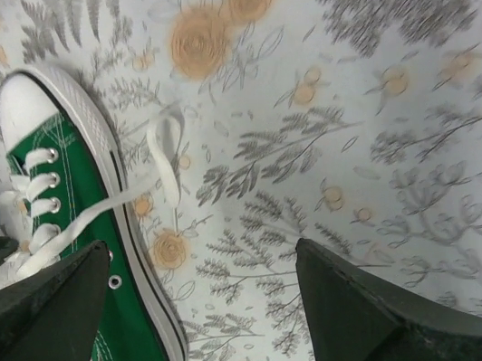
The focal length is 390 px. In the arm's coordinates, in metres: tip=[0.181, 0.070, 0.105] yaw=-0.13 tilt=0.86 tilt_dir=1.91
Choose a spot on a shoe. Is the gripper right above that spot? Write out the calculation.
Shoe: pixel (68, 175)
Spot straight below the gripper: (281, 210)
Gap right in the image: about -0.131 m
Gap up in the image: about 0.020 m
Image right, in the arm's axes = (cos(yaw), sin(yaw)) = (cos(-0.13), sin(-0.13)) = (0.992, -0.130)
Image up, in the arm's axes = (-sin(yaw), cos(yaw)) = (0.130, 0.992)
Move = gap right * image right + gap up * image up = -0.131 * (0.992, -0.130) + 0.020 * (0.130, 0.992) = (-0.127, 0.037) m
New position = tip + move = (0.181, 0.070) + (-0.127, 0.037) = (0.054, 0.107) m
Length of the move = sqrt((-0.127)^2 + 0.037^2) = 0.132 m
Lined up (within 0.02 m)? 0.132 >= 0.02, so no
